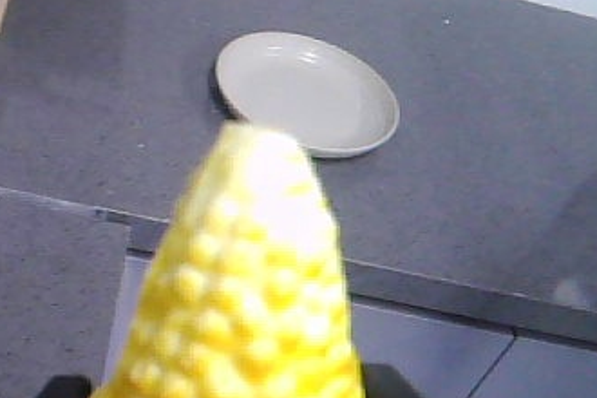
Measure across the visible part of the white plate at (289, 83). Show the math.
Real size ≈ 19.8 cm
Opposite edges: (223, 49), (391, 135)
Size in the image = sqrt((391 - 223)^2 + (135 - 49)^2) = 189 px
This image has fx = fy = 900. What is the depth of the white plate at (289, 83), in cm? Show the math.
Distance = focal length * real size / size in the image = 900 * 19.8 / 189 = 94.3 cm
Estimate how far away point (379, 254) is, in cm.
82.4
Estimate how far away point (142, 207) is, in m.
0.783
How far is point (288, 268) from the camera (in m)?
0.097
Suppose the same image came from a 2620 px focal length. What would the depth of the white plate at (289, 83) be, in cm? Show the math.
Distance = focal length * real size / size in the image = 2620 * 19.8 / 189 = 274.5 cm
